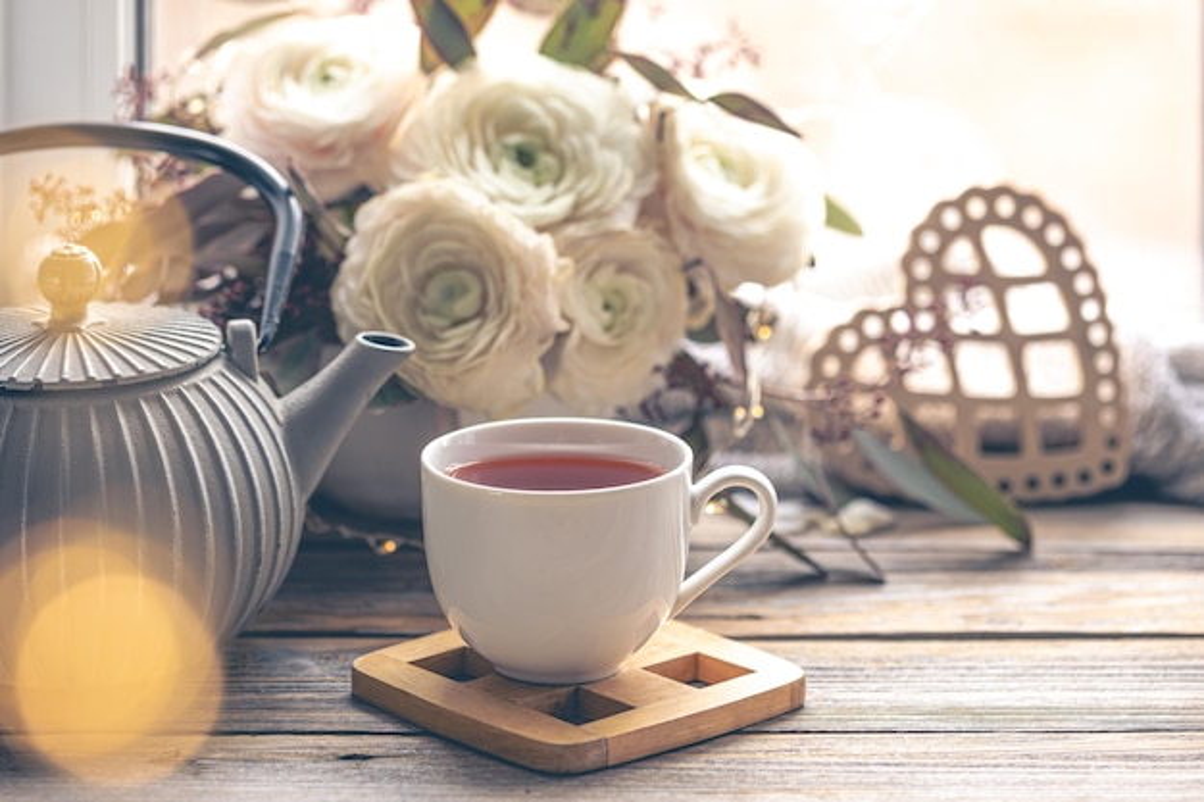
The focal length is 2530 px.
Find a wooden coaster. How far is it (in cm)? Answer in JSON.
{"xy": [583, 714], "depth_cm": 78.3}
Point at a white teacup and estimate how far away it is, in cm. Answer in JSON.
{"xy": [568, 541], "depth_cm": 74.0}
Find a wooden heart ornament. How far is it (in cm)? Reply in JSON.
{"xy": [989, 352], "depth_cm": 106.3}
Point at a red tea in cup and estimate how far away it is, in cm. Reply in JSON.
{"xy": [554, 472], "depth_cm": 79.3}
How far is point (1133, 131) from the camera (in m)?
1.35
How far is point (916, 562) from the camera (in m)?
0.95
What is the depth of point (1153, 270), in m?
1.32
